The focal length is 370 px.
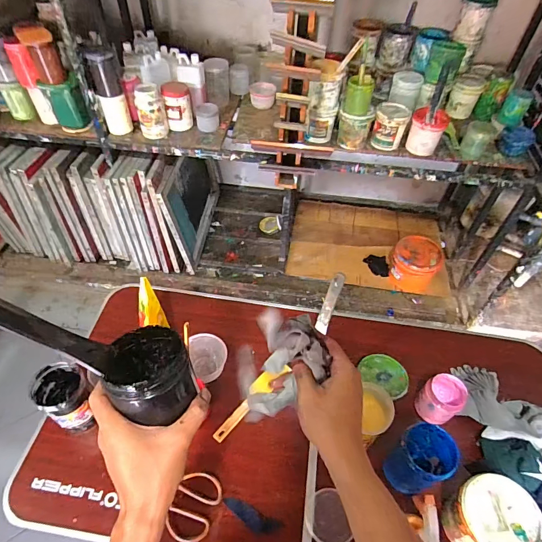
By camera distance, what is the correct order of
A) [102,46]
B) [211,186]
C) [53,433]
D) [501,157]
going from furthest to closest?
[211,186] → [102,46] → [501,157] → [53,433]

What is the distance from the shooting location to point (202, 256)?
1.943 meters

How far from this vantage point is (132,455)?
339 mm

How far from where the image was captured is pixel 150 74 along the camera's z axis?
140.6cm

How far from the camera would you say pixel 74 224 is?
170.8cm

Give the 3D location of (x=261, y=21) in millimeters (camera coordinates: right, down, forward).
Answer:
(-43, -1088, 1709)

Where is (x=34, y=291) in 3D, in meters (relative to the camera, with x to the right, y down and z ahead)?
(-1.307, 0.120, 2.033)

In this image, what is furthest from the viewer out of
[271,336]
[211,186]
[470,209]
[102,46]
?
[211,186]

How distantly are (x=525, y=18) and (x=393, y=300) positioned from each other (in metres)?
1.221

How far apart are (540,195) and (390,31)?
918 mm

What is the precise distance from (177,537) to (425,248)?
1.542 m

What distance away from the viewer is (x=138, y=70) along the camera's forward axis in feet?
4.647

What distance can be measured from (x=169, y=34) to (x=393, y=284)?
5.168ft

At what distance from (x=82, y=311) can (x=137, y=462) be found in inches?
67.66

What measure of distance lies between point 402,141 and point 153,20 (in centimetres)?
124.3

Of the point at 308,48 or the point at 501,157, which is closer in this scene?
the point at 308,48

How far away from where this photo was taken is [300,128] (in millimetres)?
1190

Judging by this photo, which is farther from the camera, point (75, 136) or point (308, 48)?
point (75, 136)

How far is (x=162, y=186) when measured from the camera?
1.533 meters

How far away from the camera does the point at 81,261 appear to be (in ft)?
6.061

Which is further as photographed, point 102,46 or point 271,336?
point 102,46

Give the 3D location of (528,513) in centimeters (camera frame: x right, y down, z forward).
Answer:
(43.1, 40.8, 59.2)

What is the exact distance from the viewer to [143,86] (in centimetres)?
133.9
